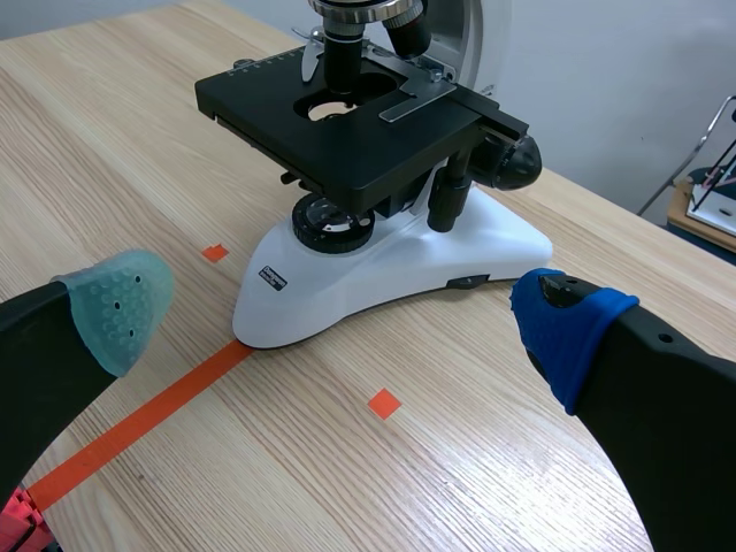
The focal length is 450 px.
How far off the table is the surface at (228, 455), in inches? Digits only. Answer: 0.0
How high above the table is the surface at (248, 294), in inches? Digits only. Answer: 1.8
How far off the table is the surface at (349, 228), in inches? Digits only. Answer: 3.5
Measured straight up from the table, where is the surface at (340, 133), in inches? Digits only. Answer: 7.3
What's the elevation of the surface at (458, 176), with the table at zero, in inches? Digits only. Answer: 5.3
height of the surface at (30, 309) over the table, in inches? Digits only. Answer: 10.1
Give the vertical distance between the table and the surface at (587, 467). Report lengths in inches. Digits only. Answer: 0.0
